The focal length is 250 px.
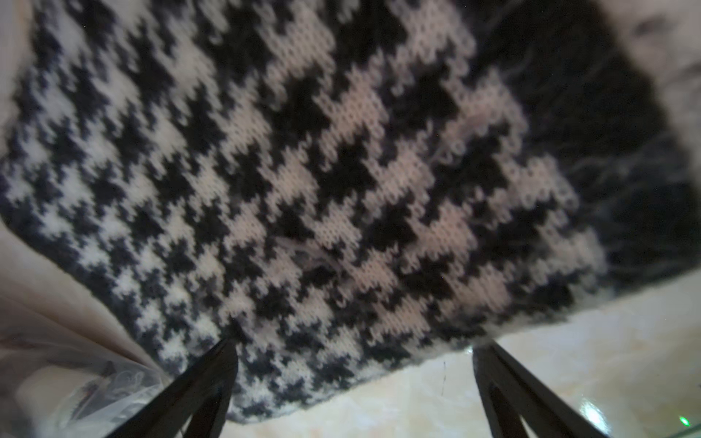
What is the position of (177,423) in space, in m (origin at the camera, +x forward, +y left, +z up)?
(0.065, 0.046, -0.052)

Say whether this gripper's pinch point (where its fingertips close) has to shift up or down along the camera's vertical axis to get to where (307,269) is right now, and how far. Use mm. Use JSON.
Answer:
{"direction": "up", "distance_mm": 32}

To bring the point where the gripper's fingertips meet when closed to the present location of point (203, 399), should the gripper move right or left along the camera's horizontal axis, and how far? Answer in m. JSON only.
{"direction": "left", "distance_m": 0.047}

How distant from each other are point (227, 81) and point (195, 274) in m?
0.074

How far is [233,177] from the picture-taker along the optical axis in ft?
0.276

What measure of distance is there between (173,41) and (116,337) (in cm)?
27.9

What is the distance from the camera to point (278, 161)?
0.079m

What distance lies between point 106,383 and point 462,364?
0.977ft

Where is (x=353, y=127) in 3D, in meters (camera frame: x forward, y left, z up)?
(0.070, -0.001, 0.023)

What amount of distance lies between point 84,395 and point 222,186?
26.4 cm

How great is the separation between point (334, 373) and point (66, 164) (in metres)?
0.133

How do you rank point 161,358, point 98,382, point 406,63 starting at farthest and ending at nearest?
point 98,382
point 161,358
point 406,63

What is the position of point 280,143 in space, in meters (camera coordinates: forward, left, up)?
(0.076, 0.021, 0.021)

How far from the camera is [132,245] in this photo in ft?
0.348

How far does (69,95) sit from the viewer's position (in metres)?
0.087

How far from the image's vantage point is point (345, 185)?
7.7cm

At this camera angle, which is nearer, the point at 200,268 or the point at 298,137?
the point at 298,137

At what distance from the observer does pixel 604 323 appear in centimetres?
11.0

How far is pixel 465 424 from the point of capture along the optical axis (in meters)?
0.159

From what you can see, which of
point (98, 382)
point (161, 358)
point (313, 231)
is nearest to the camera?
point (313, 231)

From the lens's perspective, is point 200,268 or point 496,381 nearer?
point 496,381

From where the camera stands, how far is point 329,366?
9.9 centimetres

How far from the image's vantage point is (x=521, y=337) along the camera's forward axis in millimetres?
123

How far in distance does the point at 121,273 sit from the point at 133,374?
0.194 meters

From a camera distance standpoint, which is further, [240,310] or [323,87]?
[240,310]

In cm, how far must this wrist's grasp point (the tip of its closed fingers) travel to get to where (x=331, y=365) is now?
1.1

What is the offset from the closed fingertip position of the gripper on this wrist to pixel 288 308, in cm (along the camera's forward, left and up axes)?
(0.0, 2.4, 1.7)
